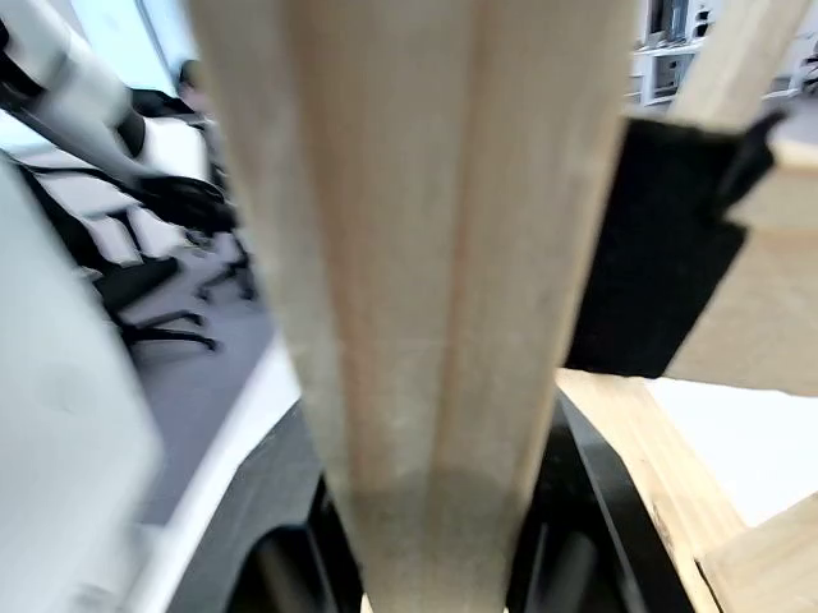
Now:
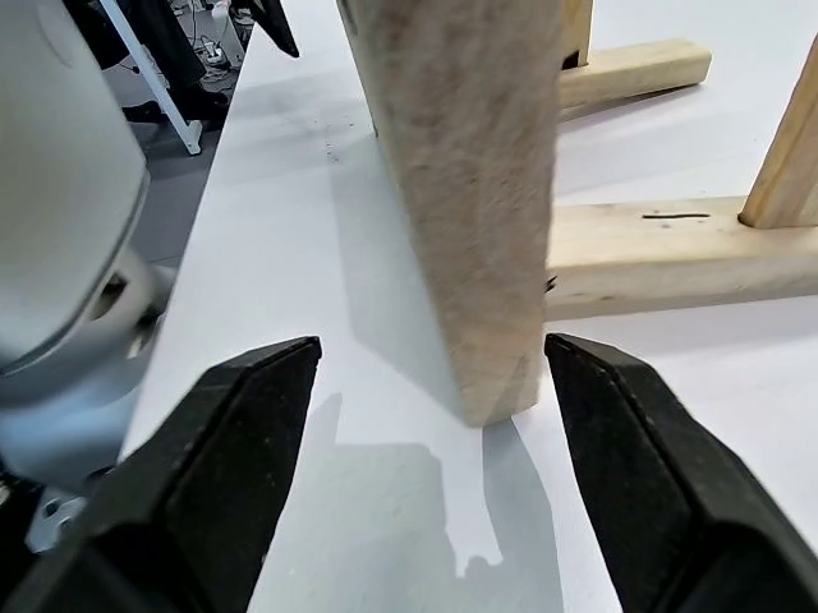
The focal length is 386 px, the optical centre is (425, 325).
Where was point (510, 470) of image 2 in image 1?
out of view
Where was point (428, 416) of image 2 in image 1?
out of view
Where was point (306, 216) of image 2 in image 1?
hidden
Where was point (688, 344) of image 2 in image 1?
out of view
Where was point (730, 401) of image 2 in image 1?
out of view
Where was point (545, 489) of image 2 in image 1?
out of view
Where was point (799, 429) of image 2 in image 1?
out of view
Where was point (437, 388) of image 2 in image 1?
out of view
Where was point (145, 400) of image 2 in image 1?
out of view
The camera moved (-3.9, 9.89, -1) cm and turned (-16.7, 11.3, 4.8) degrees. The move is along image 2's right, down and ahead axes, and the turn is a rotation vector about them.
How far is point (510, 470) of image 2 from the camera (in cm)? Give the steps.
In image 1: out of view, so can't triangulate
Depth ≈ 12.4 cm
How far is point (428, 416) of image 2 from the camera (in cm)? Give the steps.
In image 1: out of view, so can't triangulate
Depth ≈ 13.9 cm
